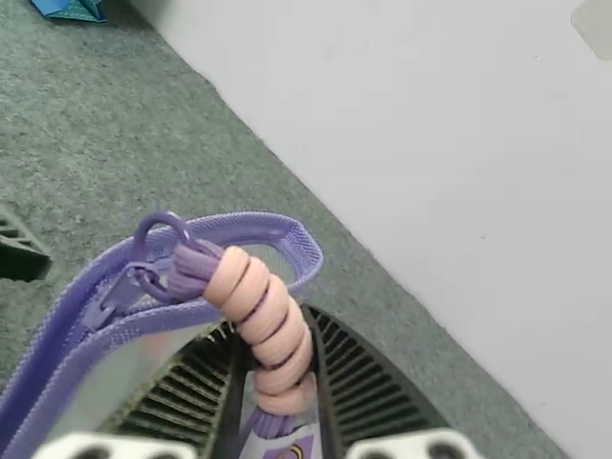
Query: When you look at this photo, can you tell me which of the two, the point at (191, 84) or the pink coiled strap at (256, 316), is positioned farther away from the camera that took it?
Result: The point at (191, 84).
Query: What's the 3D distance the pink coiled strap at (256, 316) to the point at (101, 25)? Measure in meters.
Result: About 0.593 m.
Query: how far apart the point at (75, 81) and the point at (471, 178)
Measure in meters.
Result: About 0.455 m.
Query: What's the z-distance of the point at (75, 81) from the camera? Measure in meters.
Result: About 0.469 m.
